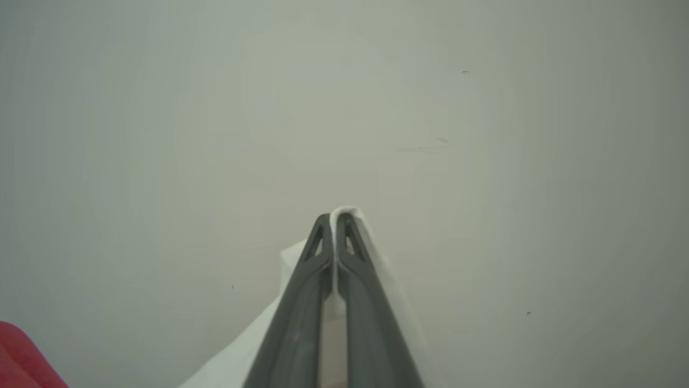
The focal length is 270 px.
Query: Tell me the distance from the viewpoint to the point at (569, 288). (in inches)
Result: 17.0 inches
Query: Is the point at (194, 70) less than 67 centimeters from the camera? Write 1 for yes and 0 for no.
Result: 1
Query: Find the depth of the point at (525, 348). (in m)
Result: 0.456 meters
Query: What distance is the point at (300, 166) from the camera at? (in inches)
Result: 18.6 inches
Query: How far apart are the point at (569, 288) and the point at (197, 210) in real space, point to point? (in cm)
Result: 70.9 centimeters
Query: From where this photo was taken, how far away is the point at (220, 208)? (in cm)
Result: 54.8 centimeters
